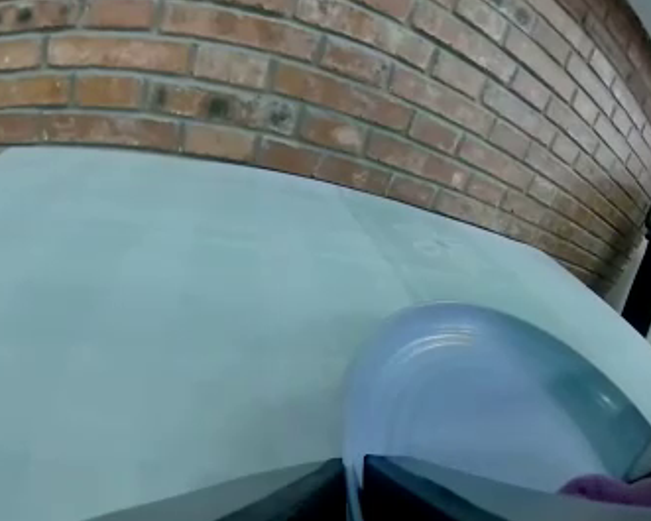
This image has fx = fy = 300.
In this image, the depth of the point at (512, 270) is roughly 0.443 meters.
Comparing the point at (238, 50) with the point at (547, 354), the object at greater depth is the point at (238, 50).
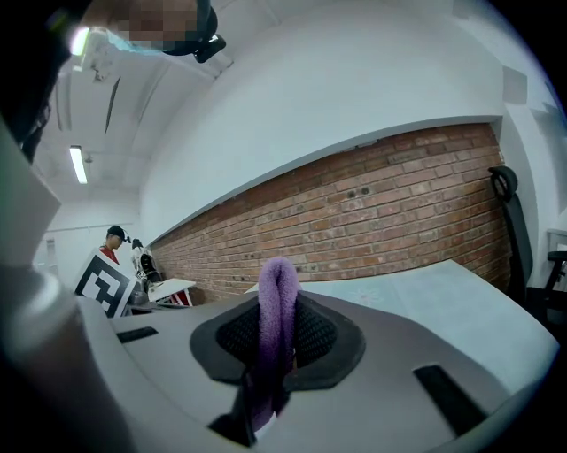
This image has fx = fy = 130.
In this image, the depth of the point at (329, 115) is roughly 0.499 meters.
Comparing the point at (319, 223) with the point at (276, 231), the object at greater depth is the point at (276, 231).
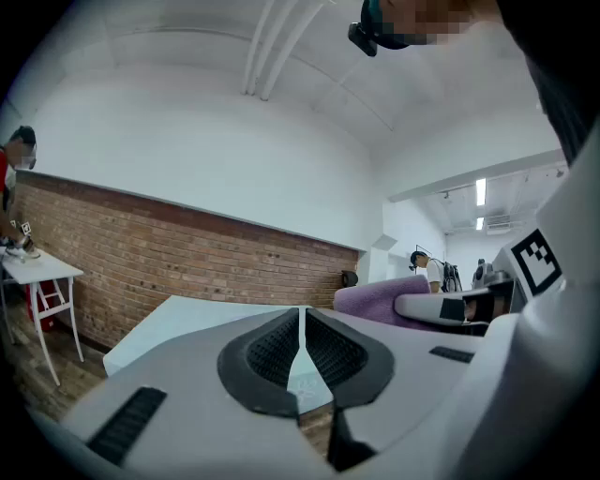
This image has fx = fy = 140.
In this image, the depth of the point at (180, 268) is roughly 0.841 meters.
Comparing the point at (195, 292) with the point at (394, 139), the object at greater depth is the point at (394, 139).
